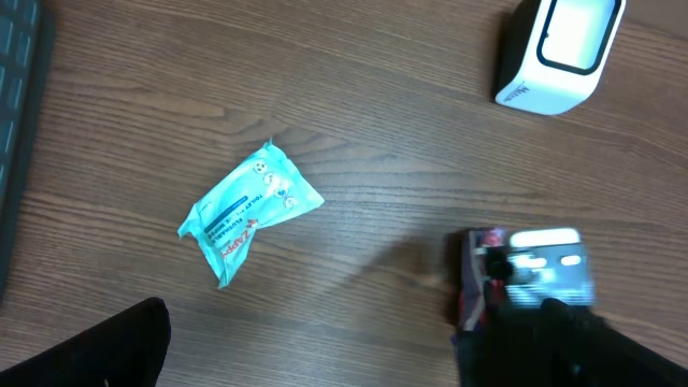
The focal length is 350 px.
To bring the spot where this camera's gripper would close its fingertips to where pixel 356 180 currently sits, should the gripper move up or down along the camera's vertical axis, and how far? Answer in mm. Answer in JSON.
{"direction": "up", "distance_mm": 49}

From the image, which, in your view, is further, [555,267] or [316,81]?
[316,81]

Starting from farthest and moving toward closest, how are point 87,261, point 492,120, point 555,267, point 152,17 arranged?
point 492,120
point 152,17
point 87,261
point 555,267

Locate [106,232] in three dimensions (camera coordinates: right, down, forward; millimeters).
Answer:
(-225, 36, 326)

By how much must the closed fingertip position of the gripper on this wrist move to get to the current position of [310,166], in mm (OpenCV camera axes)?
(-36, -63, 269)

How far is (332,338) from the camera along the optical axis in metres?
0.353

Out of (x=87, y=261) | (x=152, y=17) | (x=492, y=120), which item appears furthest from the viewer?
(x=492, y=120)

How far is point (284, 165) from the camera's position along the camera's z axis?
33.5cm

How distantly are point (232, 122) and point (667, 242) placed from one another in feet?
1.774

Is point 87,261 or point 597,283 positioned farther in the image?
point 597,283

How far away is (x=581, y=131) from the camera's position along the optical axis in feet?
1.397

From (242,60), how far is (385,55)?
156 millimetres

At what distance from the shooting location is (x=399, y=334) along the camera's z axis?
1.197 ft

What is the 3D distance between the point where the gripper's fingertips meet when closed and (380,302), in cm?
28.3

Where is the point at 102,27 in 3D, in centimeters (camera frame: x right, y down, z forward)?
(-24.1, -16.6, 34.3)

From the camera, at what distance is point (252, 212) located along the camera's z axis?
32.7 centimetres

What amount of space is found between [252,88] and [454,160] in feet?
0.764

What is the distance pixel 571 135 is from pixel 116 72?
1.676 ft

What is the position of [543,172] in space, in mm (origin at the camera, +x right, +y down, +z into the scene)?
(235, -26, 412)

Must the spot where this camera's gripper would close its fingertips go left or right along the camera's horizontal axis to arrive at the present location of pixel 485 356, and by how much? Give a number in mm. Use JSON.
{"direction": "right", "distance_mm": 91}

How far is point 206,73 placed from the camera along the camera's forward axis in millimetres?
356

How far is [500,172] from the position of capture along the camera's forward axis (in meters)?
0.402

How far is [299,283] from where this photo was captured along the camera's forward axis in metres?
0.352

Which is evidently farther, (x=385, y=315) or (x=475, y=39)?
(x=475, y=39)

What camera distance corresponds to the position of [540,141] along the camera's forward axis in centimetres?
41.4

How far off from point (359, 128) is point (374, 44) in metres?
0.098

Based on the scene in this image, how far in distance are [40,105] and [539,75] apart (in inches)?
19.06
